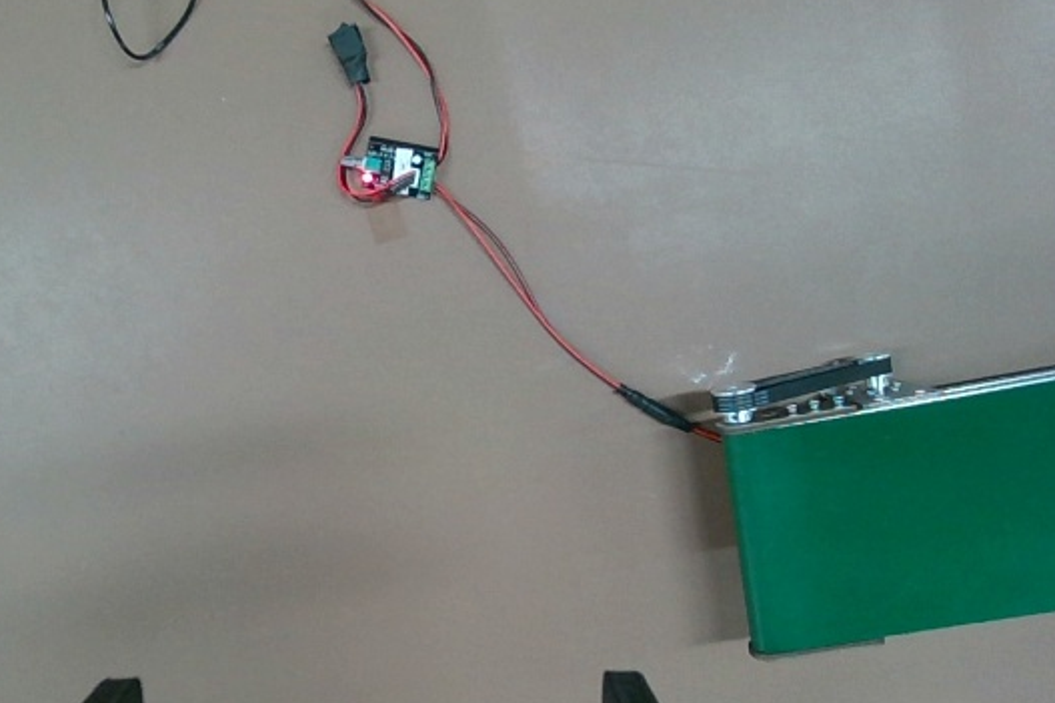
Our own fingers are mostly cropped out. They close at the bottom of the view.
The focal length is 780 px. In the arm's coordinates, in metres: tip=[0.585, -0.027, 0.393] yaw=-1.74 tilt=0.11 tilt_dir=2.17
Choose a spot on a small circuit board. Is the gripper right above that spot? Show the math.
Small circuit board: pixel (391, 159)
Where the gripper would land: (455, 395)
Error right in the picture ≈ -0.040 m
Error up in the picture ≈ 0.165 m
Picture right, in the arm's axes = (cos(yaw), sin(yaw)) = (cos(-1.74), sin(-1.74)) = (-0.168, -0.986)
Picture up, in the arm's axes = (-sin(yaw), cos(yaw)) = (0.986, -0.168)
Move = error right × picture right + error up × picture up = -0.040 × (-0.168, -0.986) + 0.165 × (0.986, -0.168) = (0.169, 0.012) m
Target = tip + move = (0.585, -0.027) + (0.169, 0.012) = (0.754, -0.015) m
Length of the move = √(0.169² + 0.012²) = 0.169 m
Lined up (within 0.02 m)? 0.169 ≥ 0.02, so no
